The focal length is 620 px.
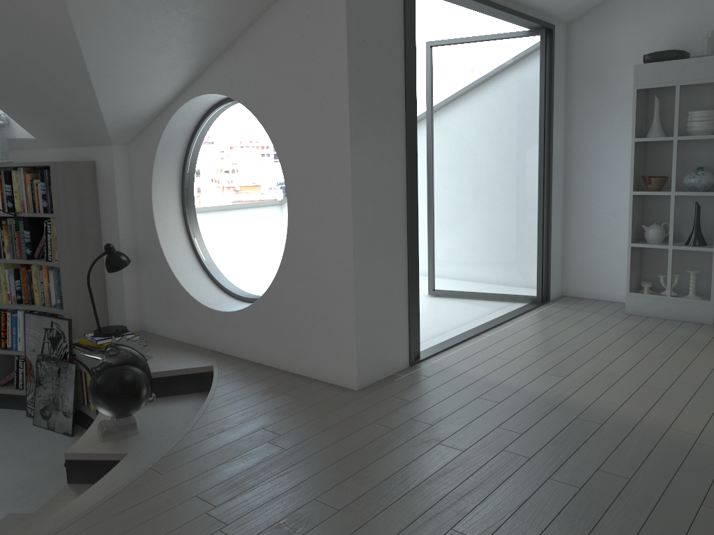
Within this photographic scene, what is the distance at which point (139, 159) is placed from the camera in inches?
185

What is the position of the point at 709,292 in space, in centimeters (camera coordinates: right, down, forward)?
(1360, 167, 2384)

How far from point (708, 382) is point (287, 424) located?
7.84 feet

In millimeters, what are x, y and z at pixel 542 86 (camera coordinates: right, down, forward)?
(1572, -1374, 5228)

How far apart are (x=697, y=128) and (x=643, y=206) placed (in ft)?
11.5

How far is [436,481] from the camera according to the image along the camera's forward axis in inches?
99.0

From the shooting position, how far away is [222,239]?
73.7 feet

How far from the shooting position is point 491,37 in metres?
5.35

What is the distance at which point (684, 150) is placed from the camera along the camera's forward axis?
24134 mm

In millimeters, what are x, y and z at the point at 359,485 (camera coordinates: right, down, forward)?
(10, 959, 2498)

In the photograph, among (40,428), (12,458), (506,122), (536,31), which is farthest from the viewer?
(506,122)

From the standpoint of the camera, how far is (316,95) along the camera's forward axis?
3451 mm

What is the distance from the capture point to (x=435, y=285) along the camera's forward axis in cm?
2677

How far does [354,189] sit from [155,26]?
141 cm

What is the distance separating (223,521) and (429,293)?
3874 millimetres

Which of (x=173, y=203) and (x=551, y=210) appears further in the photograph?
(x=551, y=210)

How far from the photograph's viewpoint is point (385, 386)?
3584 millimetres

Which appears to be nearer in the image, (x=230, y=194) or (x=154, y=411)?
(x=154, y=411)

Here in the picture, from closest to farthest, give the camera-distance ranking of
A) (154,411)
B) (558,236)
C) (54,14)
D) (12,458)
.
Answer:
(54,14)
(154,411)
(12,458)
(558,236)

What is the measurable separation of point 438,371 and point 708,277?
2396 centimetres

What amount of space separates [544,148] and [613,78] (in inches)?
32.3

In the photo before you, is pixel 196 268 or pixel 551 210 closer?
pixel 196 268

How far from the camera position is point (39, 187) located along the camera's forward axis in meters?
4.81
